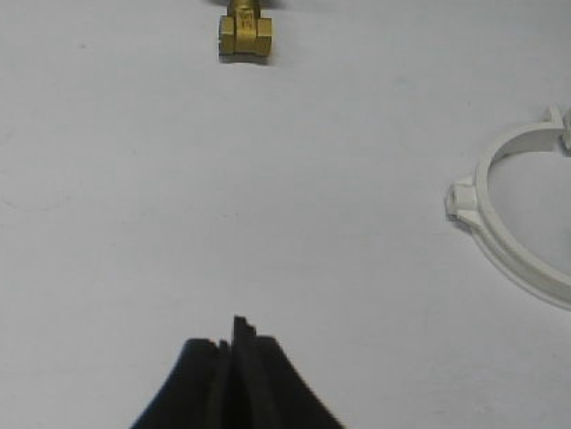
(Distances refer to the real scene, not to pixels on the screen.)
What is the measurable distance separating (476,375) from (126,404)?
172mm

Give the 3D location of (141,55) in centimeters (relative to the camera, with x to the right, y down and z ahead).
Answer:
(-9.5, -10.5, 44.6)

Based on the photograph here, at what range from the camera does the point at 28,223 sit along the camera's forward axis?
0.357m

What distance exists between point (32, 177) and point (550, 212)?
0.986 feet

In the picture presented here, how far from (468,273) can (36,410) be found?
0.766 ft

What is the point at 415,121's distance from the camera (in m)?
0.446

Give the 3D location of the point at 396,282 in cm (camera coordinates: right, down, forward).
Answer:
(5.9, 3.6, 37.2)

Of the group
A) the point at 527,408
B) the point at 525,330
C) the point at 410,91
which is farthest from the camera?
the point at 410,91

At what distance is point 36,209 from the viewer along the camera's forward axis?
1.189ft

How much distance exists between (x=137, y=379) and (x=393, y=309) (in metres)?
0.136

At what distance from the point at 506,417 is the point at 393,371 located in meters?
0.056

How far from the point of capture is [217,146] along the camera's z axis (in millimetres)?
409

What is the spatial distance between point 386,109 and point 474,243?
0.108 meters

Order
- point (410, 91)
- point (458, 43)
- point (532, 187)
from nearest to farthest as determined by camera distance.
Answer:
point (532, 187) < point (410, 91) < point (458, 43)

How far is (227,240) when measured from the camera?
0.371 meters

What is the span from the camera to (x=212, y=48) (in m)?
0.459

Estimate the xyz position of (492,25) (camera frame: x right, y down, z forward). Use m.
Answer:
(0.148, -0.136, 0.513)

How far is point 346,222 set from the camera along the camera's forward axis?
1.280 feet

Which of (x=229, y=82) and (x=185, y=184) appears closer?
(x=185, y=184)

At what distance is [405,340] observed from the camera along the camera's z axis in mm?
352

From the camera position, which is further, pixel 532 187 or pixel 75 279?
pixel 532 187

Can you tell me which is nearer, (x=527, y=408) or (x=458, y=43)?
(x=527, y=408)

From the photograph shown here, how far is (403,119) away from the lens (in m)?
0.446
